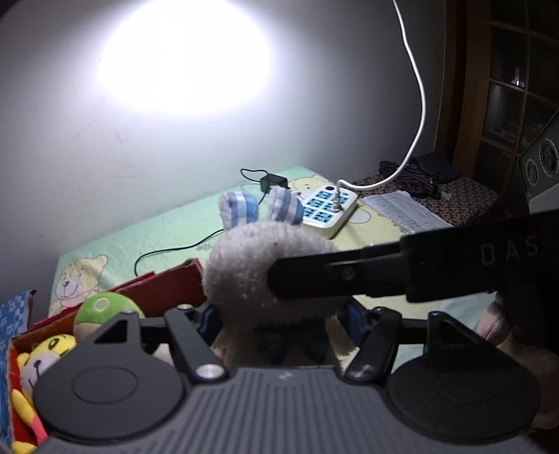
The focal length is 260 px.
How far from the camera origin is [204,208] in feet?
2.073

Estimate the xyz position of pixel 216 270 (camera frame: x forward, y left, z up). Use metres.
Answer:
(0.119, 0.034, -0.018)

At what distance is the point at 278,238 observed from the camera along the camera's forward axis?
0.128 meters

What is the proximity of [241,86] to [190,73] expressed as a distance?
0.460ft

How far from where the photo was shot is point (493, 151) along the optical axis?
3.426 ft

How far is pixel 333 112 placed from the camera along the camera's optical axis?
78.3 cm

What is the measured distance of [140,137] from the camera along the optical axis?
0.505 meters

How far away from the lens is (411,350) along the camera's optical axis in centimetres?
30.6

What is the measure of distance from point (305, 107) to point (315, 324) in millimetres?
725

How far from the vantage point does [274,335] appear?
12.3cm

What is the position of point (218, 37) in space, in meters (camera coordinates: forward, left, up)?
(0.478, 0.166, 0.464)

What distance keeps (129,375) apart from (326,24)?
873mm

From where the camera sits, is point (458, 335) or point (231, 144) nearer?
point (458, 335)

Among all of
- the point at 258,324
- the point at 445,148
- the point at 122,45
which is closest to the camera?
the point at 258,324

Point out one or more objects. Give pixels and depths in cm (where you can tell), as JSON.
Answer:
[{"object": "red box", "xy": [168, 290], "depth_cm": 27.8}, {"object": "yellow tiger toy", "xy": [45, 352]}, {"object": "green toy", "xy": [105, 309], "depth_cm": 17.0}]

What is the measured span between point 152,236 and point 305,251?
524mm

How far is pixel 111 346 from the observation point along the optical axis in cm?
6.0

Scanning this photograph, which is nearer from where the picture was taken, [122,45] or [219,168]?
[122,45]
